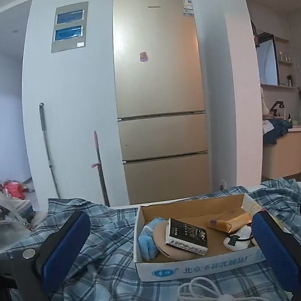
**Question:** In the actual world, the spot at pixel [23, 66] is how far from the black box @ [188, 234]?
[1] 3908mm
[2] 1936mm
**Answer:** [2]

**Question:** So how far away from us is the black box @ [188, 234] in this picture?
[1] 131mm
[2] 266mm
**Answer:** [2]

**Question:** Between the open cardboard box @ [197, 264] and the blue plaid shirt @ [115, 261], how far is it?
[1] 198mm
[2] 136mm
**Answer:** [2]

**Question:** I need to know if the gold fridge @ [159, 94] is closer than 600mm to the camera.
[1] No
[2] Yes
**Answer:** [1]

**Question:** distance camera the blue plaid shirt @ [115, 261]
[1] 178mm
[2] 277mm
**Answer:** [2]

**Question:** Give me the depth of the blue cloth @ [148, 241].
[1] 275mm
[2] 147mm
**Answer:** [1]

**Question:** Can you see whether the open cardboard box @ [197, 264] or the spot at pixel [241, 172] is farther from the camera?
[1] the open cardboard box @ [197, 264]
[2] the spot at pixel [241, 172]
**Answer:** [2]

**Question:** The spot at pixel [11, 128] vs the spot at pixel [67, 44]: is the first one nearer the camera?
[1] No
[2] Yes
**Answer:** [1]

